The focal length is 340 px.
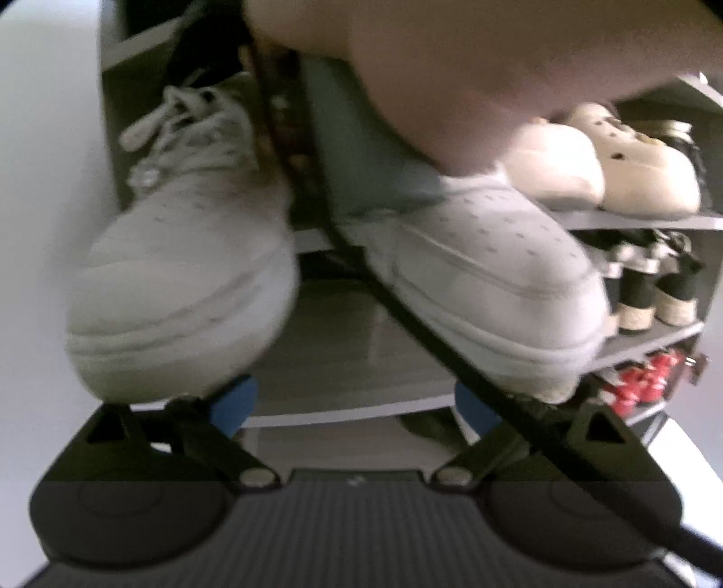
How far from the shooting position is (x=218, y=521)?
1.80 inches

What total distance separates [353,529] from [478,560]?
0.069 feet

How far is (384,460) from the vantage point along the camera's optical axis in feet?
1.389

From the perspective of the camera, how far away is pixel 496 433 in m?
0.078

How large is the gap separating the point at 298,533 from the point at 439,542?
0.075 ft

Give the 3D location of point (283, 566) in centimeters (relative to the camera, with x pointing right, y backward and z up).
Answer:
(-1.1, -3.8, -3.9)

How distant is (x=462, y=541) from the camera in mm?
42

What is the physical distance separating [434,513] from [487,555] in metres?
0.013

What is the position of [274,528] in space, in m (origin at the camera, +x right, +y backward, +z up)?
(-0.014, -0.045, -0.038)

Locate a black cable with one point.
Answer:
[403, 311]

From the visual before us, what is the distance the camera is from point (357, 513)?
0.050 meters

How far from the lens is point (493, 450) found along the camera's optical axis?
2.78 inches

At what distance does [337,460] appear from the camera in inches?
16.70

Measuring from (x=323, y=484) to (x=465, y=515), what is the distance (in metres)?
0.027

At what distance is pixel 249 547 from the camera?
4.1cm
